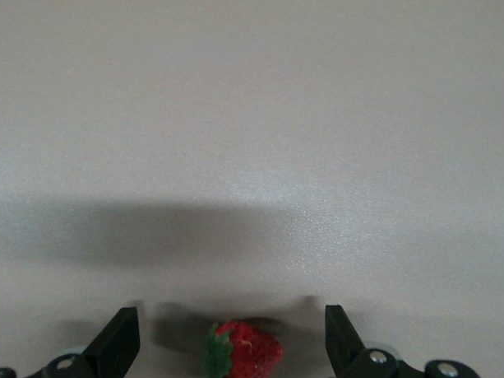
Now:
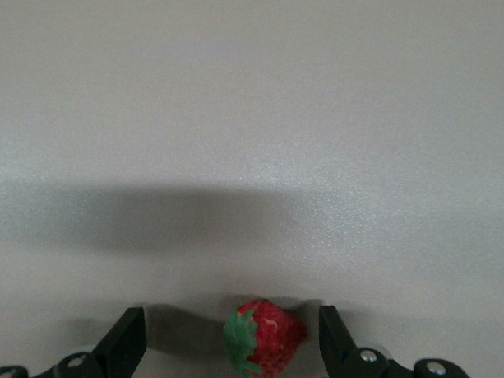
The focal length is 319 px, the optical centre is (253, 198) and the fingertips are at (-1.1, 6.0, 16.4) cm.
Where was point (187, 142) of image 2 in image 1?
[182, 155]
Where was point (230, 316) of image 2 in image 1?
[208, 336]
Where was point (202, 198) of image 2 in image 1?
[192, 214]
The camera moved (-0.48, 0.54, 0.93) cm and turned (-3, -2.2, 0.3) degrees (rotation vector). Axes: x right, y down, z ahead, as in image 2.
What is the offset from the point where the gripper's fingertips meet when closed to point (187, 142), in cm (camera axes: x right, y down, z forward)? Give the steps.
Match in image 1: (182, 155)
Lens distortion: small
With the camera's turn undone = (182, 155) rotated by (3, 2.2, -0.3) degrees = (194, 139)
Disparity in x = 194 − 187 = 7 px, too small to triangulate
Depth ≈ 15.5 cm
Right of the camera = (x − centre x) × depth ÷ focal length = (187 − 253) × 15.5 ÷ 319 = -3.2 cm
Down from the camera = (y − centre y) × depth ÷ focal length = (142 − 198) × 15.5 ÷ 319 = -2.7 cm
From the fingertips = (right, down, depth) − fingertips = (-3.2, -2.7, 15.5) − (-1.1, 6.0, 16.4) = (-2.1, -8.7, -0.9) cm
Is that point where the fingertips would close? no
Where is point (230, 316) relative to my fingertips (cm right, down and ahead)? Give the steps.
Match in image 1: (208, 336)
Lens distortion: small
With the camera's turn undone = (208, 336) rotated by (3, 2.2, -0.3) degrees = (222, 316)
Disparity in x = 222 − 230 = -8 px, too small to triangulate
Depth ≈ 13.7 cm
Right of the camera = (x − centre x) × depth ÷ focal length = (230 − 253) × 13.7 ÷ 319 = -1.0 cm
Down from the camera = (y − centre y) × depth ÷ focal length = (316 − 198) × 13.7 ÷ 319 = 5.1 cm
From the fingertips = (right, down, depth) − fingertips = (-1.0, 5.1, 13.7) − (-1.1, 6.0, 16.4) = (0.1, -0.9, -2.7) cm
Is that point where the fingertips would close? maybe
